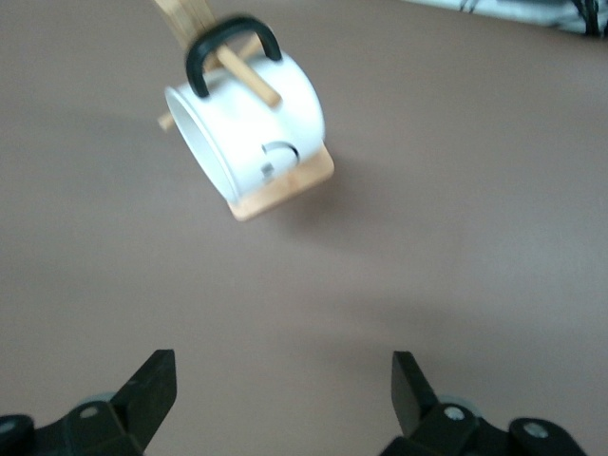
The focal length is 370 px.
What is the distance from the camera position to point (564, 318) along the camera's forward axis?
513 millimetres

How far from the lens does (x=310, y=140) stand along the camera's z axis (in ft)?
0.878

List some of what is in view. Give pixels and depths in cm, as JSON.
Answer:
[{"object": "cup", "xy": [255, 128], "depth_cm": 24.3}]

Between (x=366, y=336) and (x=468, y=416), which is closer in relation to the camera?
(x=468, y=416)

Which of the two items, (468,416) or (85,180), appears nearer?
(468,416)

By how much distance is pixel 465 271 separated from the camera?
1.709 feet

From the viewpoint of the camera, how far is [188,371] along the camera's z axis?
0.527 meters

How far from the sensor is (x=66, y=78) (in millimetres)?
556

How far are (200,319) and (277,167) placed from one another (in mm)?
340

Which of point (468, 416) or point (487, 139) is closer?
point (468, 416)

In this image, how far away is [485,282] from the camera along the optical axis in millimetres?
519

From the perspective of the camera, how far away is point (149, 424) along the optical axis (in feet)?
0.421

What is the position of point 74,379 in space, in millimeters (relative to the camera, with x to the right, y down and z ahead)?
(-339, 215, 531)

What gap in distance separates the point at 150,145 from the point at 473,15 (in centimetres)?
51.6

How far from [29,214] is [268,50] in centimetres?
50.3

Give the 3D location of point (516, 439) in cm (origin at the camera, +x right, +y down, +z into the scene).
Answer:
(5.4, 5.4, 9.4)

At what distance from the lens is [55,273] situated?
1.774ft

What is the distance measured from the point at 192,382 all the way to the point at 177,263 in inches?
6.77
